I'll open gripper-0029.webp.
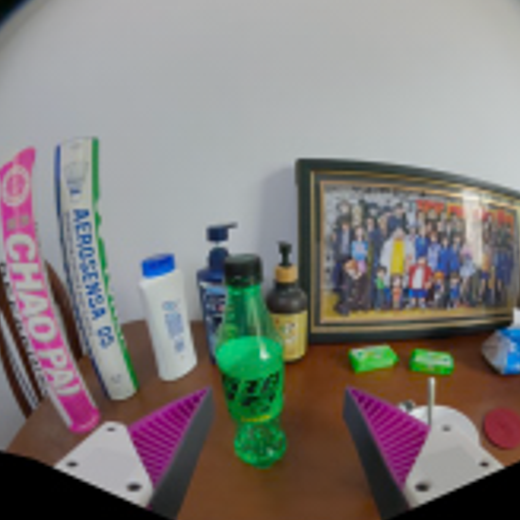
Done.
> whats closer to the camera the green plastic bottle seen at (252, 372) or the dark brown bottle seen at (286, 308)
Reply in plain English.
Looks like the green plastic bottle.
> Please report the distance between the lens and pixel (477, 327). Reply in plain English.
I'd say 47.6 centimeters.
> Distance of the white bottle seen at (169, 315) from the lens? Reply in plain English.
It's roughly 40.8 centimeters from the lens.
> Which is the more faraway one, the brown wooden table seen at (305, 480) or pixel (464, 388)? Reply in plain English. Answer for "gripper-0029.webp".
It would be pixel (464, 388).
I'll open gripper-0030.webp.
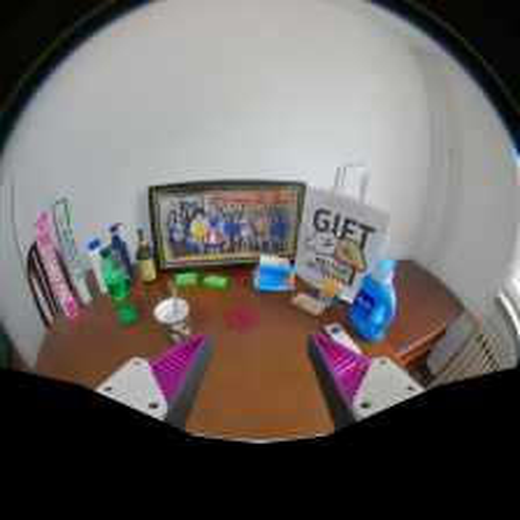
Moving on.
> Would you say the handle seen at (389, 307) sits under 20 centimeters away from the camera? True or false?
false
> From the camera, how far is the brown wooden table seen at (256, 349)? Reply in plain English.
Looks like 49.4 centimeters.
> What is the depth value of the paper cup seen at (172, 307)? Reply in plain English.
Somewhere near 51.4 centimeters.
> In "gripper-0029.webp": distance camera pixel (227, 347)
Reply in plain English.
22.3 centimeters or so.
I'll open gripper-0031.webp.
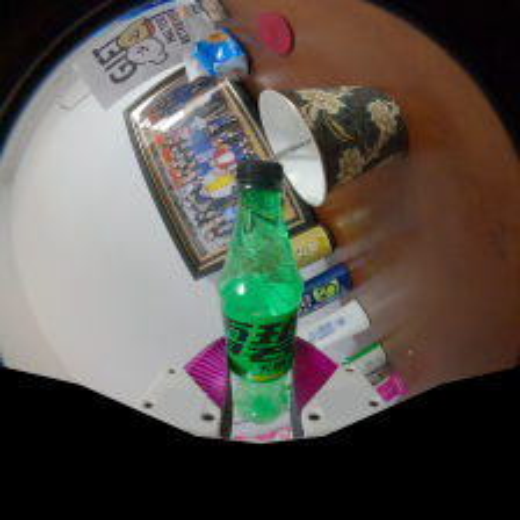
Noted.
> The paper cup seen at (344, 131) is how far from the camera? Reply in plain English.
It's roughly 8.9 centimeters from the lens.
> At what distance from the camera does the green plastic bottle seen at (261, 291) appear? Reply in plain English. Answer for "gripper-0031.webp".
Close to 9.2 centimeters.
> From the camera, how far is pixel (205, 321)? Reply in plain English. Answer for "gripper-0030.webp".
Somewhere near 56.9 centimeters.
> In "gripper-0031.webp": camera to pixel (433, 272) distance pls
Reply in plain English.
It's about 14.2 centimeters away.
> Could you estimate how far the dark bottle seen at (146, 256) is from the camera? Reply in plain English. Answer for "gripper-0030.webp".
That's 66.0 centimeters.
